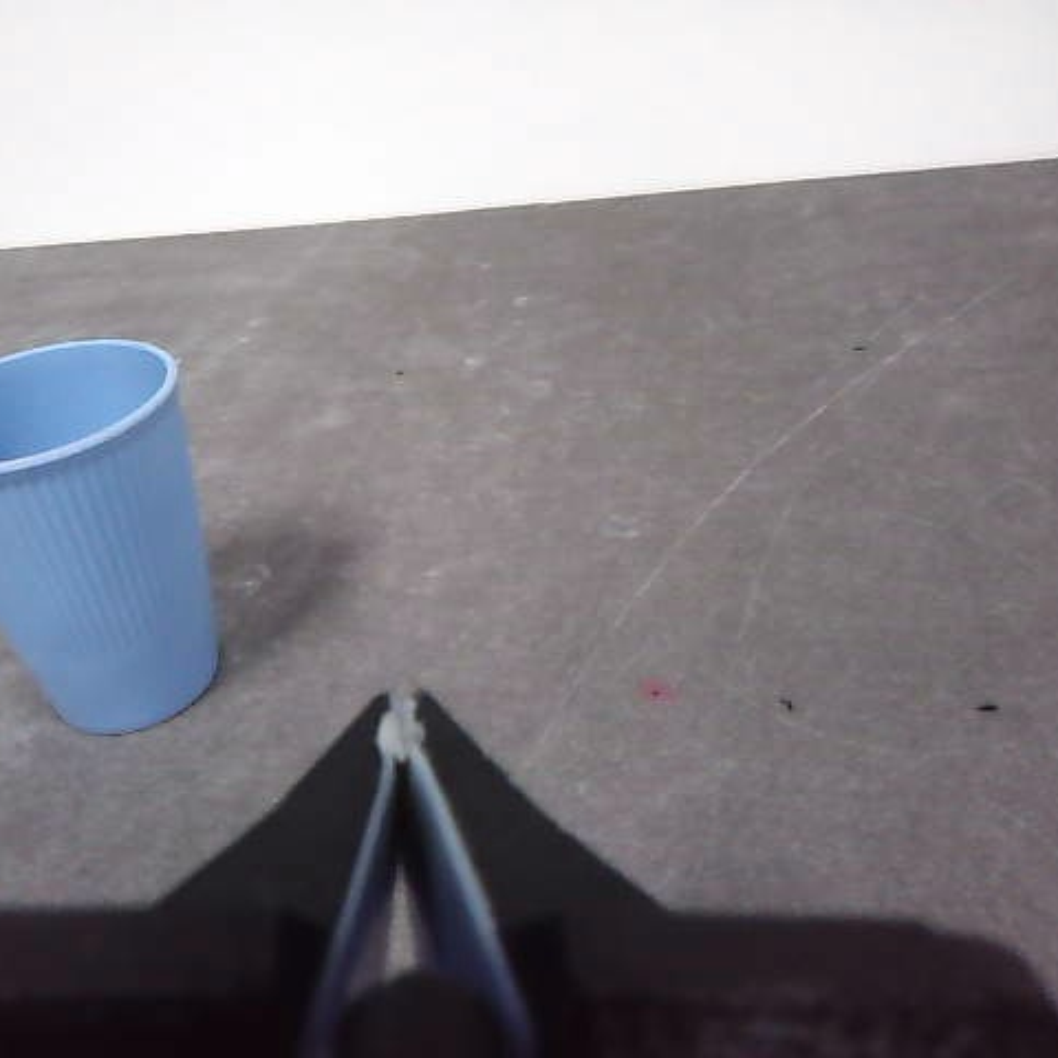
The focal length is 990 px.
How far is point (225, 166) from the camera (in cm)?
78.2
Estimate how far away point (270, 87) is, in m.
0.740
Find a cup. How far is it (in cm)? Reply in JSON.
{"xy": [45, 461], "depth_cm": 25.2}
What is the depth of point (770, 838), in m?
0.255
